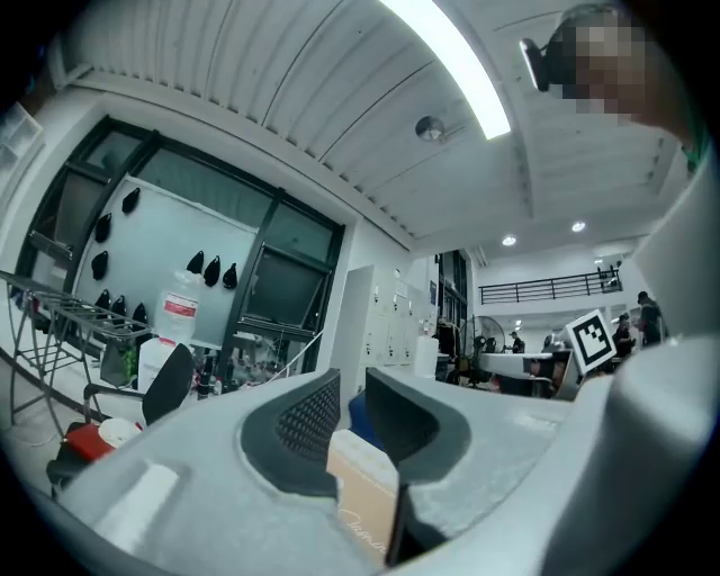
In camera coordinates, pixel (495, 289) has a depth of 6.48 m.
Measured in 3D, the distance from pixel (437, 222) to pixel (495, 289) is 6.64 m.
For pixel (437, 222) versus pixel (464, 300), closer to the camera is pixel (437, 222).
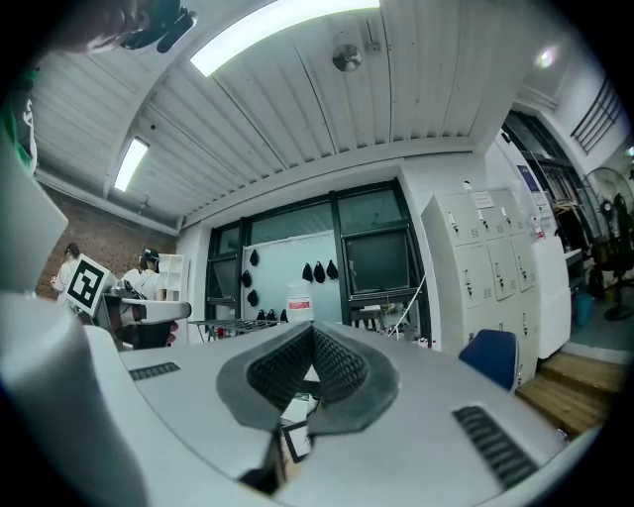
In camera coordinates, pixel (414, 213) has a depth of 1.53 m.
Measured in 3D, the distance from pixel (274, 271) to pixel (297, 188) is 1.29 m.
For pixel (281, 239) versus pixel (332, 252), closer to the camera is pixel (332, 252).
